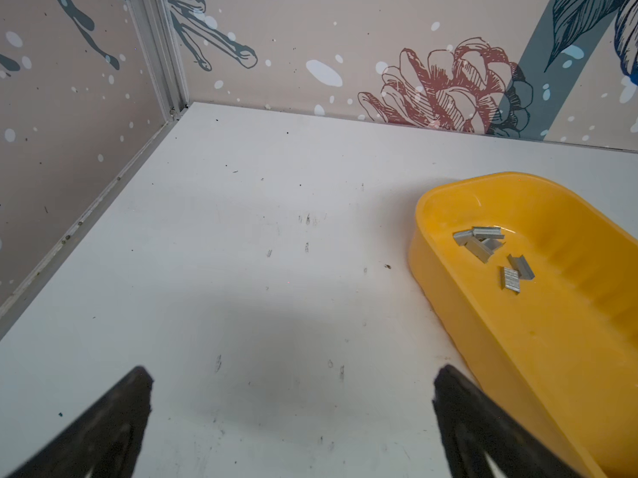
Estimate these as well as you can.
the yellow tray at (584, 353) distance (gripper tips)	0.287 m
